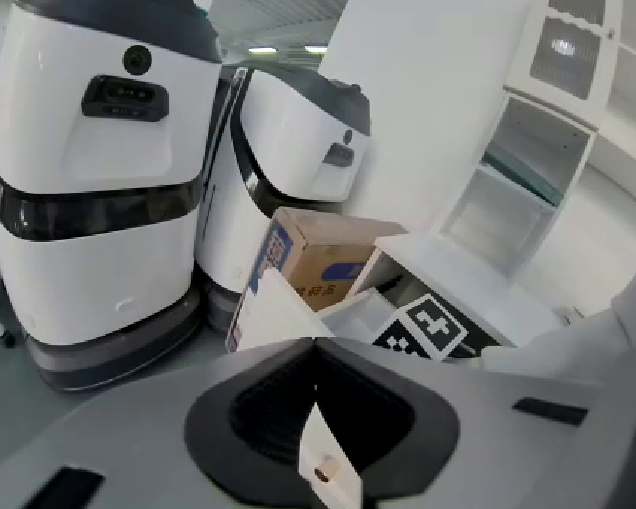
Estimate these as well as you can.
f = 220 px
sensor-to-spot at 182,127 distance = 40.4 cm
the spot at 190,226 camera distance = 60.7 cm
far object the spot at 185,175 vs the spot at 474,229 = The spot at 474,229
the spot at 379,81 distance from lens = 93.2 cm
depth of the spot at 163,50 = 26.0 cm
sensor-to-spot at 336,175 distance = 80.1 cm
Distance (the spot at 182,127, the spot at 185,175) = 12.2 cm
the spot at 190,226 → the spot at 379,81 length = 111.0 cm
